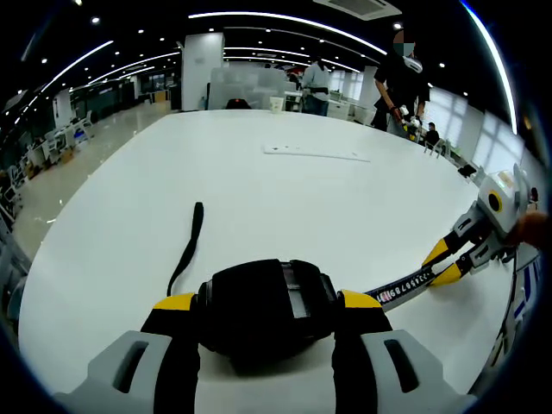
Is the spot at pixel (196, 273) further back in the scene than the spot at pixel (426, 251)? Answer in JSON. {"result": false}
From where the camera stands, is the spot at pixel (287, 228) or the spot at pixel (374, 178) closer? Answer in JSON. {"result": "spot at pixel (287, 228)"}
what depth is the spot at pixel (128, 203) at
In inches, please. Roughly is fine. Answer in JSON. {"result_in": 9}
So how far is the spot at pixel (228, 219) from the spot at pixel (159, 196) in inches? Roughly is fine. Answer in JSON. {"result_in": 5}
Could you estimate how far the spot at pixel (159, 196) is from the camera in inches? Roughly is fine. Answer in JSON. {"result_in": 10}
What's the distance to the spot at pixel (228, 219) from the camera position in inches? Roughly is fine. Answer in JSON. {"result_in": 9}
